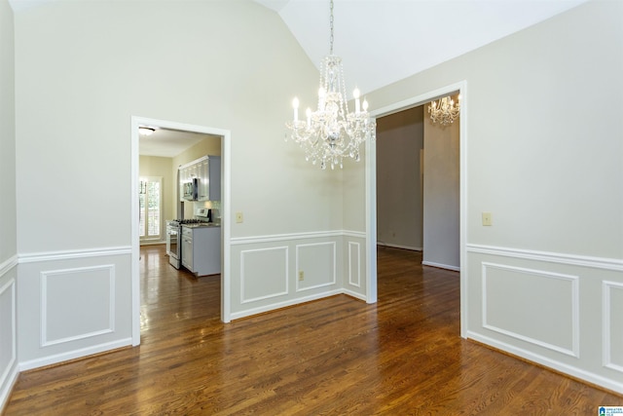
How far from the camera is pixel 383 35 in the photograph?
322 cm

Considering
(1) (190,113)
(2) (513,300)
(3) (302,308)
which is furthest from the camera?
(3) (302,308)

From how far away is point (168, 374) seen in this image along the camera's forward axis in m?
2.33

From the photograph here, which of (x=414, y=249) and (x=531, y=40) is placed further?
(x=414, y=249)

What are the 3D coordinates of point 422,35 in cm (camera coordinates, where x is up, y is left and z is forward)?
(168, -109, 296)

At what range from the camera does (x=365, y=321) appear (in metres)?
3.34

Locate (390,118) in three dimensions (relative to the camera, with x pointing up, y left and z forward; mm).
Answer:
(2485, -2202, 8406)

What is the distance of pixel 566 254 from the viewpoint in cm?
229

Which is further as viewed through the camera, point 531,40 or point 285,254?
point 285,254

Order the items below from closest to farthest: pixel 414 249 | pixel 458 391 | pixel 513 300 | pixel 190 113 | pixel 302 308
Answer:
pixel 458 391, pixel 513 300, pixel 190 113, pixel 302 308, pixel 414 249

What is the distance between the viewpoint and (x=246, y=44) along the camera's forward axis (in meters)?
3.48

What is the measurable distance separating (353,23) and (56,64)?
2809mm

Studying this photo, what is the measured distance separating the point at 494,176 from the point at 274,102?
8.26 feet

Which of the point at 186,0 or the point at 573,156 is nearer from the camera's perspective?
the point at 573,156

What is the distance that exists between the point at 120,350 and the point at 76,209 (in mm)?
1295

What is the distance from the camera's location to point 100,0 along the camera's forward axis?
2.62m

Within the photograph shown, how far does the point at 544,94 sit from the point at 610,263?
133 centimetres

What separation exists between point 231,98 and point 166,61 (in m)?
0.69

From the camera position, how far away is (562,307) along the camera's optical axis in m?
2.33

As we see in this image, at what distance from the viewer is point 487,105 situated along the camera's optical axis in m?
2.74

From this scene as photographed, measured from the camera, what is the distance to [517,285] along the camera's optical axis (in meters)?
2.58

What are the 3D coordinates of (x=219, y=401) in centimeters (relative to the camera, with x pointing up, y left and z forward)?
(-128, 61, 200)

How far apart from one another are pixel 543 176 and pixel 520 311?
113cm
